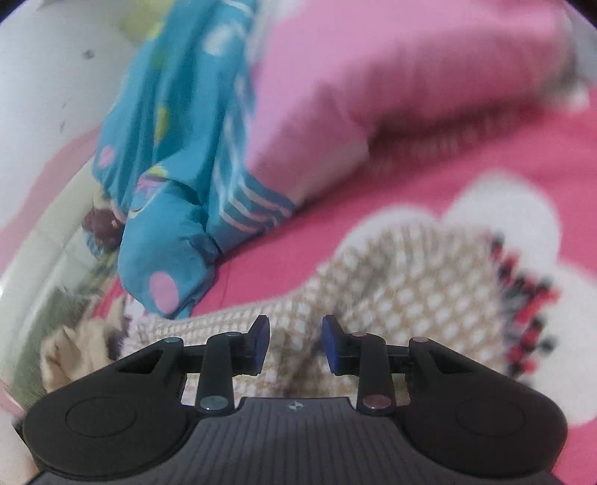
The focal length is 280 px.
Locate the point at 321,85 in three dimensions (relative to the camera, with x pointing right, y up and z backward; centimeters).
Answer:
(1.6, 13.3, -18.8)

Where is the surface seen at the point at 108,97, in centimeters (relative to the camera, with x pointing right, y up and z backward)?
(-110.8, 93.4, -113.8)

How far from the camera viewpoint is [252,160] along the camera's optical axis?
9.76 inches

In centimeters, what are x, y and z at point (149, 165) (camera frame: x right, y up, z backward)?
(-29.9, 18.5, -47.9)

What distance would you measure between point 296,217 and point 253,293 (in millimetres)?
99

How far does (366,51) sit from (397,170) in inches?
4.99

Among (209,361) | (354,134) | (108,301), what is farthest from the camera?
(108,301)

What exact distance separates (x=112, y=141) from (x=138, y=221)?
303mm

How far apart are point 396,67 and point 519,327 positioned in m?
0.20

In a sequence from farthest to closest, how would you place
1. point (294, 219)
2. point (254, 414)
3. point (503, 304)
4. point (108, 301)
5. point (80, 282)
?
point (80, 282)
point (108, 301)
point (294, 219)
point (503, 304)
point (254, 414)

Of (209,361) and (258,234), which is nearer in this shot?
(209,361)

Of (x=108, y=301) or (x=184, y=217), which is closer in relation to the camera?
(x=184, y=217)

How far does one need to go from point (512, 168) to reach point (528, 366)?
164 millimetres

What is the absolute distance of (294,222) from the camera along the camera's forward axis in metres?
0.32

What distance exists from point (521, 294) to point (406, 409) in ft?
0.47

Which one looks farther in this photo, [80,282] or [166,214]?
[80,282]

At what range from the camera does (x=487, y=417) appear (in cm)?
4.6

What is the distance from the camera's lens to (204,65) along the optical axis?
13.37 inches

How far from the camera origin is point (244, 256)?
0.35 metres

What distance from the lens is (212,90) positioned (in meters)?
0.32

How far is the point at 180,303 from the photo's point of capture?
1.160 ft

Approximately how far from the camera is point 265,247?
1.087ft

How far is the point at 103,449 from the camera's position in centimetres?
3.5
